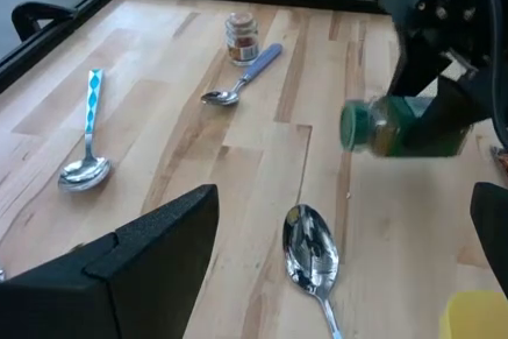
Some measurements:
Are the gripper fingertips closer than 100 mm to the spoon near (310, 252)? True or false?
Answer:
False.
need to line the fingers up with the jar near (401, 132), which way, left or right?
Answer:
That's right.
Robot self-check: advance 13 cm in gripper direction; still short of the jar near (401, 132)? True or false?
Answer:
True.
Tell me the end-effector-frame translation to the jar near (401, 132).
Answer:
You'd move 64 mm right, 50 mm down and 197 mm forward.
